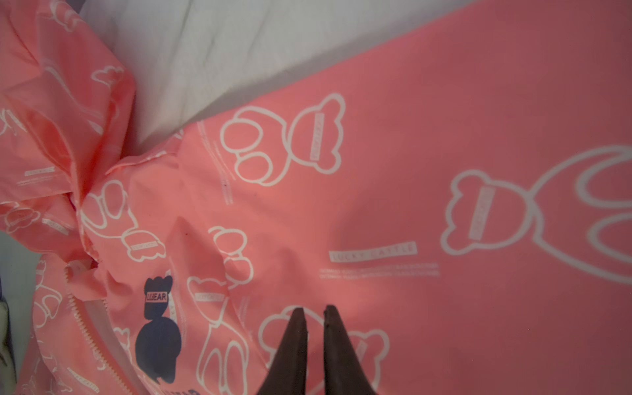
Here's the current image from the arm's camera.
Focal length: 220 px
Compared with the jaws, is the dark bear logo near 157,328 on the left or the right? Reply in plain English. The answer is left.
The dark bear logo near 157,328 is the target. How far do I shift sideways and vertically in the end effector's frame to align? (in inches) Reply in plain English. Move 4.3 inches left and 2.3 inches down.
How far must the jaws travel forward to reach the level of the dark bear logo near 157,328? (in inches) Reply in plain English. Something like 1.4 inches.
